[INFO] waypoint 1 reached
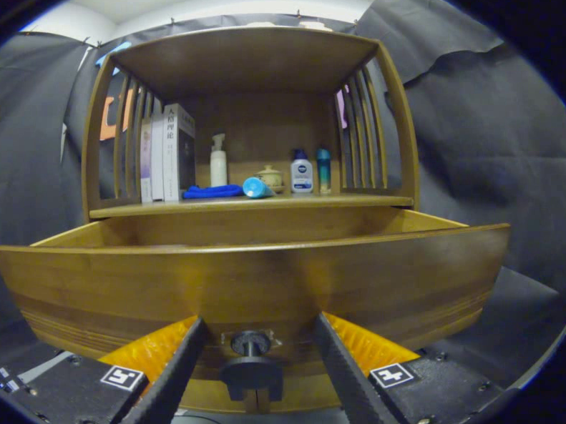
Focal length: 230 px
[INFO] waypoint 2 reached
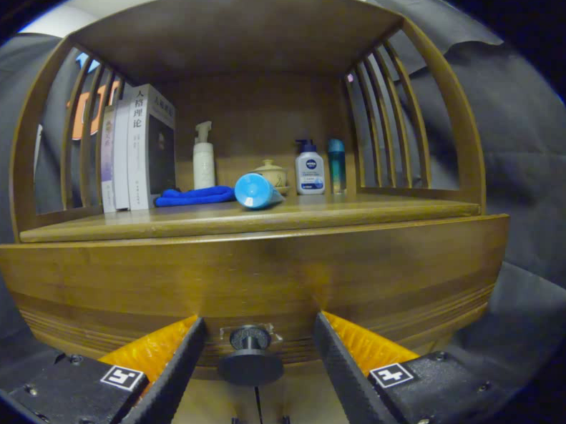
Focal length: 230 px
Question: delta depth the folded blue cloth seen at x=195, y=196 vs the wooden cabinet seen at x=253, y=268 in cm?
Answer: About 24.1 cm

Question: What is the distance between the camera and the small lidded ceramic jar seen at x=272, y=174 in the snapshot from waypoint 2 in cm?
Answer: About 45.1 cm

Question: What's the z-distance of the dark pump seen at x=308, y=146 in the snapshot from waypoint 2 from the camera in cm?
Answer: About 50.2 cm

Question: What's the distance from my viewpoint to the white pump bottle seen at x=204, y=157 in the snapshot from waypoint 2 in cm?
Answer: About 45.8 cm

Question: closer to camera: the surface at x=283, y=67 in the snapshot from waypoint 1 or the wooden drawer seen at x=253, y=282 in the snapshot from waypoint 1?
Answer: The wooden drawer seen at x=253, y=282 in the snapshot from waypoint 1

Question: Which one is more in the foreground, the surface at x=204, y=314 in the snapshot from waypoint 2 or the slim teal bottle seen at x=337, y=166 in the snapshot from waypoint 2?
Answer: The surface at x=204, y=314 in the snapshot from waypoint 2

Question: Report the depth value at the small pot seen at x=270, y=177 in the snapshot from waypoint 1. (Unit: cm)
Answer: About 60.0 cm

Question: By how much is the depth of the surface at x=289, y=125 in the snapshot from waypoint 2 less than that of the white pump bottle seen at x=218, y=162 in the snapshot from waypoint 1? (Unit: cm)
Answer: 8.7 cm

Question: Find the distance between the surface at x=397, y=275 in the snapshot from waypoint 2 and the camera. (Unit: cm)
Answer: About 14.9 cm

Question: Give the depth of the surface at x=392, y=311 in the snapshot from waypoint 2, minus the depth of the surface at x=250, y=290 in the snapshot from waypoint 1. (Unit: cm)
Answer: 2.3 cm

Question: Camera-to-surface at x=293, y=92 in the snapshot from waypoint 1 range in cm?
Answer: About 65.3 cm

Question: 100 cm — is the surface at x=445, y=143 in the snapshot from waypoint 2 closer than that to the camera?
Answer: Yes

